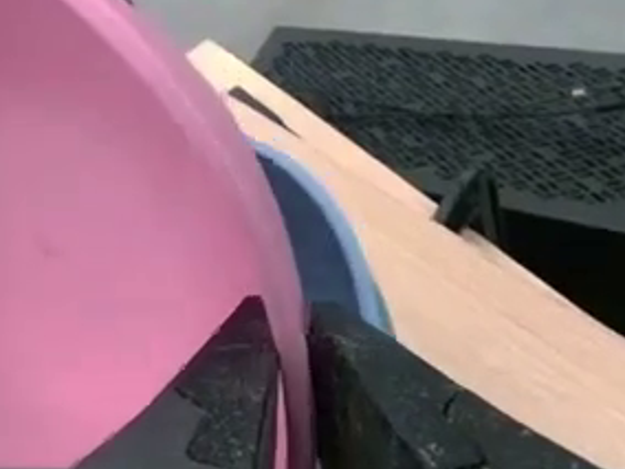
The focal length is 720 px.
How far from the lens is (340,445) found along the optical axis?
0.093 meters

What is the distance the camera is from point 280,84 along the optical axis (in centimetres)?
96.2

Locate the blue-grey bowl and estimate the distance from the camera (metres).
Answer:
(320,247), 0.184 metres

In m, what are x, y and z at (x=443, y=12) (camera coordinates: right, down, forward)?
(0.332, -0.579, 1.879)

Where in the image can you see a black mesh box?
[507, 104]

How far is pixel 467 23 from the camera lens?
1836 millimetres

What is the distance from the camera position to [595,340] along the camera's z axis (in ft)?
0.723

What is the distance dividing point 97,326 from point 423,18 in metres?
1.852

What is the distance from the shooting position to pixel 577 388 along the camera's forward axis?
212 mm

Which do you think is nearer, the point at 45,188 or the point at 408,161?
the point at 45,188

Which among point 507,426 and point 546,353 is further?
point 546,353

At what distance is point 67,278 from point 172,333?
2.9 centimetres

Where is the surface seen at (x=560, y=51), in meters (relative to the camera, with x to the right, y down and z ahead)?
(0.285, -0.214, 0.861)

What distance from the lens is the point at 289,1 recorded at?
6.782ft

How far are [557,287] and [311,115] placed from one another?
442 mm

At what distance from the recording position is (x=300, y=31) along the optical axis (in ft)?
3.312

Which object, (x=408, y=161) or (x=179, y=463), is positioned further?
(x=408, y=161)

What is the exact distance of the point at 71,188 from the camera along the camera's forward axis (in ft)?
0.481
